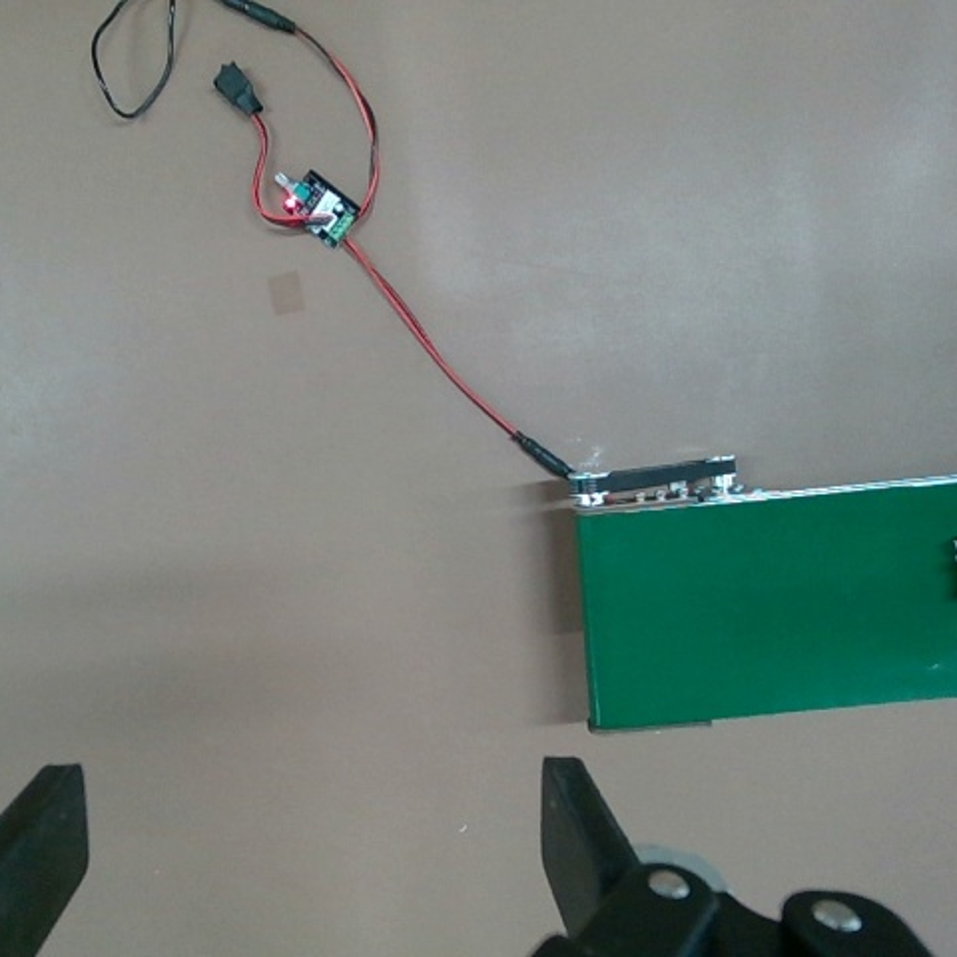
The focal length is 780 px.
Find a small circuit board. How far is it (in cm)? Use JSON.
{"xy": [310, 198], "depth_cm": 56.0}
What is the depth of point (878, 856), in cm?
59.6
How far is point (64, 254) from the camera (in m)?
0.58
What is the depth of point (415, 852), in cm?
61.1
